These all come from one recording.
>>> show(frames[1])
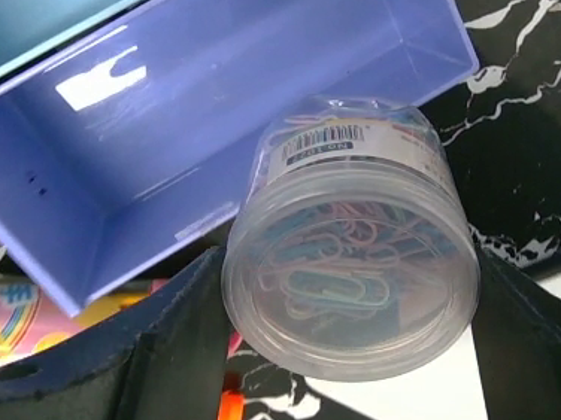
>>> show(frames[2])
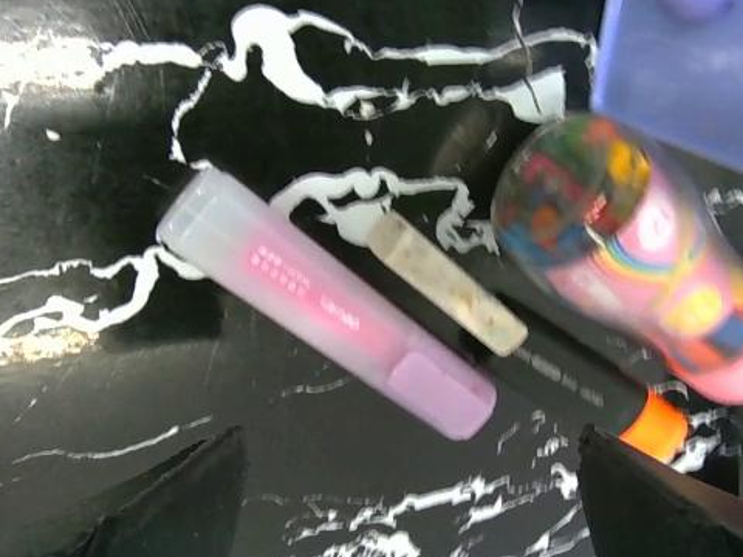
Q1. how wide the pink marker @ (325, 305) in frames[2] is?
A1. 2.3 cm

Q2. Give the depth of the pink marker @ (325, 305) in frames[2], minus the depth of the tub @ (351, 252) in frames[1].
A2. 3.0 cm

